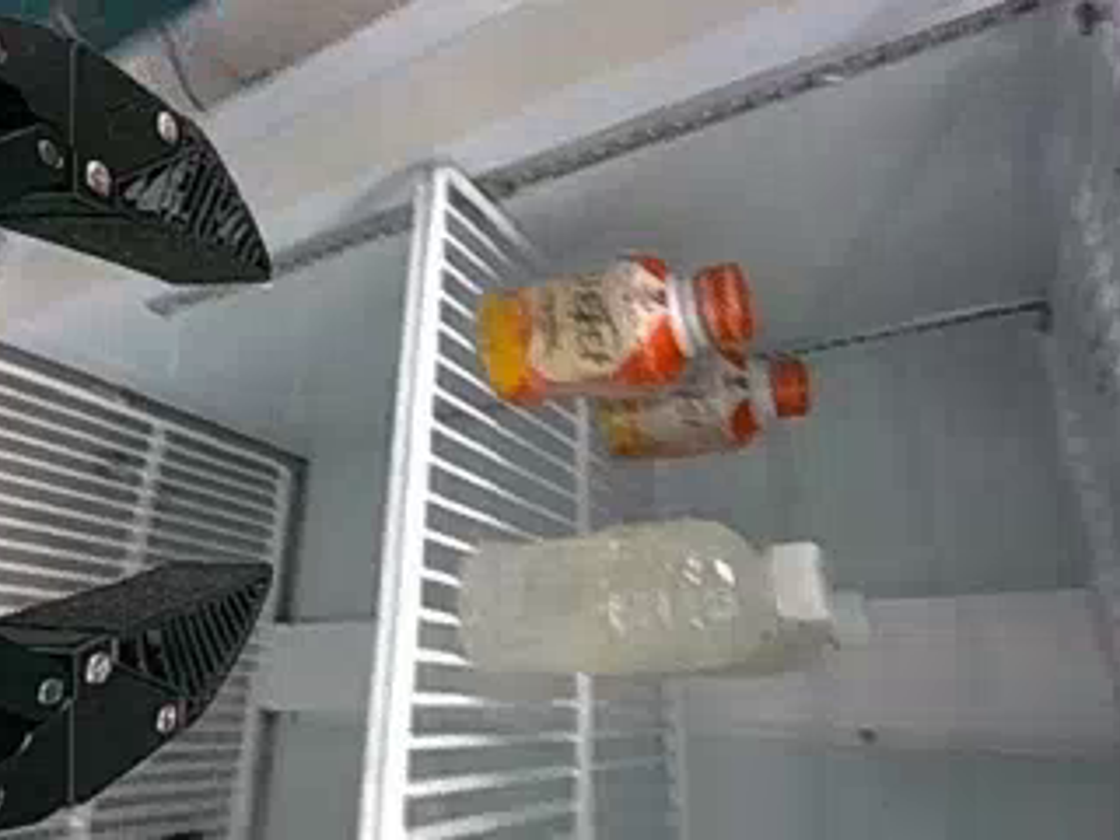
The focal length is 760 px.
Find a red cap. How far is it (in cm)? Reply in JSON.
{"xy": [726, 302], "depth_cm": 34.7}
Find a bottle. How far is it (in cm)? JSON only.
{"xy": [600, 334], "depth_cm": 35.5}
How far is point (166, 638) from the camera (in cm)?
14.6
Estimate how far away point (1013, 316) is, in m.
0.540
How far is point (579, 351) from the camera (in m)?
0.360
